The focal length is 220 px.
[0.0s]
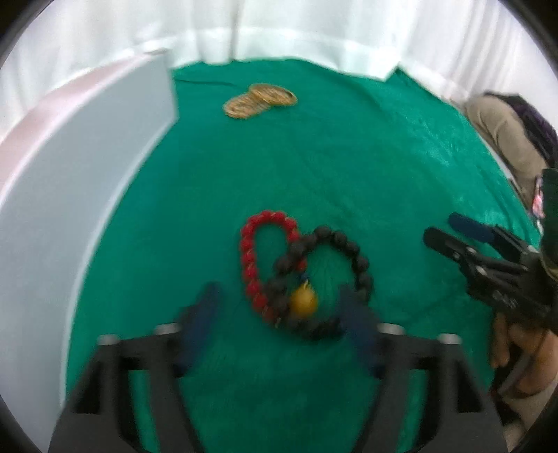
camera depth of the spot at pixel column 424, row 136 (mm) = 270
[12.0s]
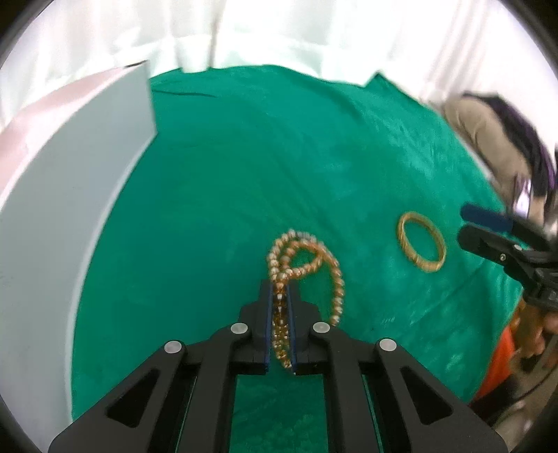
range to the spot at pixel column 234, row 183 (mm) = 179
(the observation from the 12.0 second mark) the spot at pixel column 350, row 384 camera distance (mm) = 48
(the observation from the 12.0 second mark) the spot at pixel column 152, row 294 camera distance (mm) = 117
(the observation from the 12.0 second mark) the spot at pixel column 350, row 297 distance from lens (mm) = 138
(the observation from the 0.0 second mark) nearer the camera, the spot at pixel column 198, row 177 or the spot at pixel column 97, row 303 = spot at pixel column 97, row 303
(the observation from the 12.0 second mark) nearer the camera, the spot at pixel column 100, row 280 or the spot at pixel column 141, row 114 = spot at pixel column 100, row 280
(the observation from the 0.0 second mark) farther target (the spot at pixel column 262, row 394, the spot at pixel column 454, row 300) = spot at pixel column 454, row 300
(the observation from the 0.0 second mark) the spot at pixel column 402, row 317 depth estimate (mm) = 125
